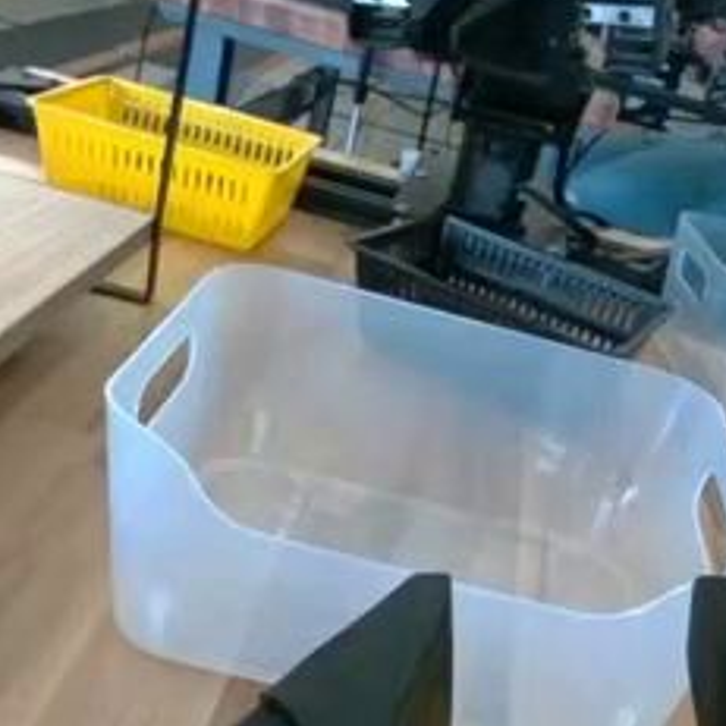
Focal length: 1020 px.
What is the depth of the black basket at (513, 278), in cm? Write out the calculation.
True size ≈ 18.1 cm
Opposite edges: (357, 239), (661, 321)
Size in the image = √((661 − 357)² + (321 − 239)²) = 315 px
Distance from the camera = focal length × true size ÷ size in the image = 1020 × 18.1 ÷ 315 = 58.6 cm
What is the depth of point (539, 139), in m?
0.692
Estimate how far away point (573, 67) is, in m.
0.511
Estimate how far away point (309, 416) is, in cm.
42.4
